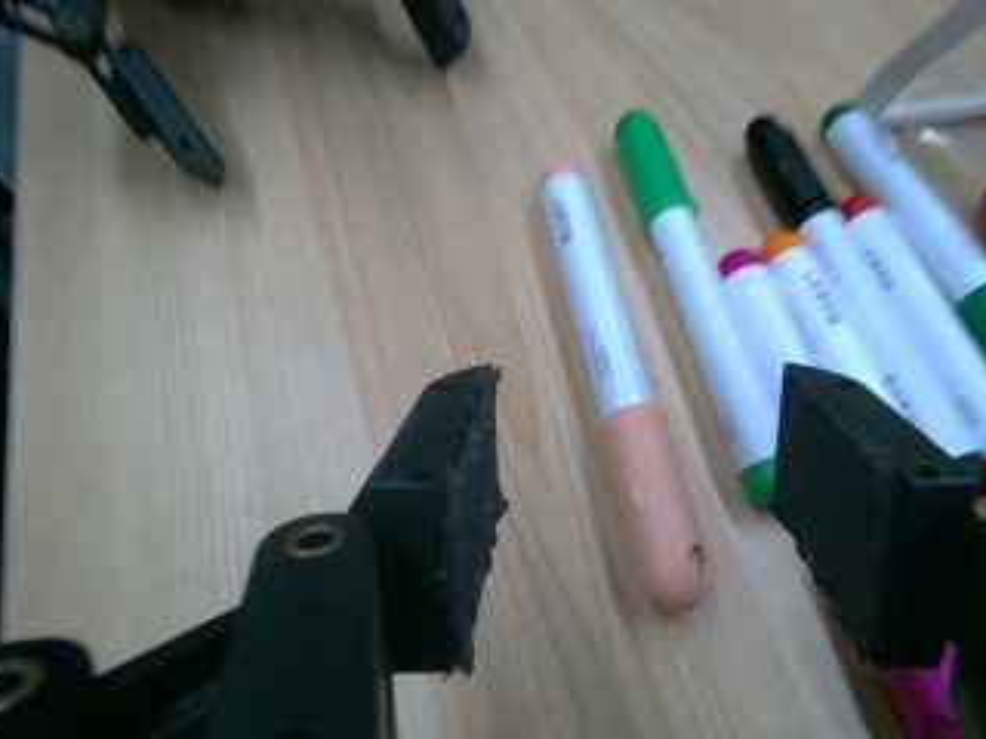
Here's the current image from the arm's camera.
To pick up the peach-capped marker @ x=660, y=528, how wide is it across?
approx. 1.4cm

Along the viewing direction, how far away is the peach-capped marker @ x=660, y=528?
approx. 15.2cm

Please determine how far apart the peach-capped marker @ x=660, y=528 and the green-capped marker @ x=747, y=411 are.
approx. 3.8cm

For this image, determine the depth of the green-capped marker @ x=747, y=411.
approx. 16.8cm

